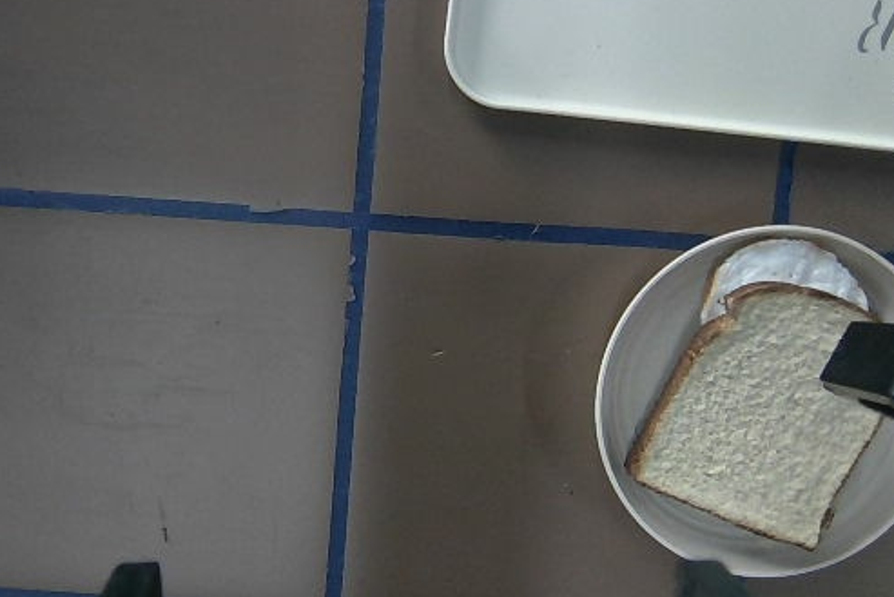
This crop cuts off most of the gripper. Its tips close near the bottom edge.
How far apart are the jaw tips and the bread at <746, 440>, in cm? I'd put it at 37.8 centimetres.
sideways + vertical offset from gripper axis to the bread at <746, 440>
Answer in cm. It's 21.2 centimetres right and 6.5 centimetres down in the gripper's frame.
